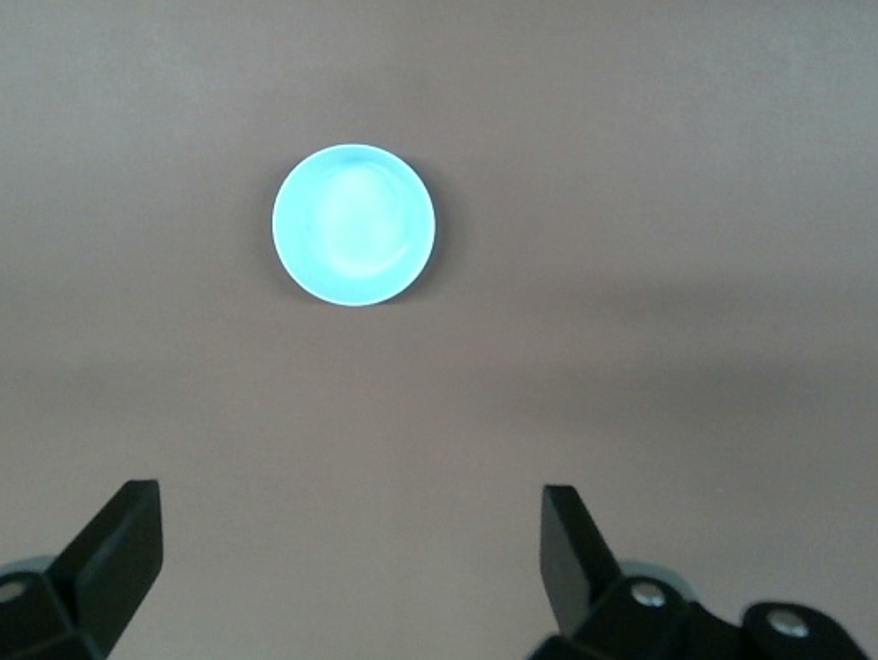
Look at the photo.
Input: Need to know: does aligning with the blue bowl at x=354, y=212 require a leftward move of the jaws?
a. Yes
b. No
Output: a
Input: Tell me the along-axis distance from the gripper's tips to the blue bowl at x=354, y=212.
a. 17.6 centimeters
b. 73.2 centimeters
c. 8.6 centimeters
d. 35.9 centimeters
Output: d
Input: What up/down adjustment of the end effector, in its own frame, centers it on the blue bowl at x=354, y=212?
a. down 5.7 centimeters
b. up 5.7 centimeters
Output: b
